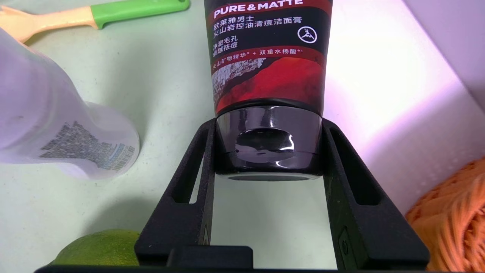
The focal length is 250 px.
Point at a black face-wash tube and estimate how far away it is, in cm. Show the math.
Location: (268, 35)
Endpoints: (213, 90), (323, 90)
Size in the image = 323 - 213 = 110 px
Real size ≈ 5.1 cm
Depth = focal length × real size / size in the image = 250 × 5.1 / 110 = 11.6 cm
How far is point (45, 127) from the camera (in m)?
0.082
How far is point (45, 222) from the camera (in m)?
0.169
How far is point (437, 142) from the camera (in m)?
0.233
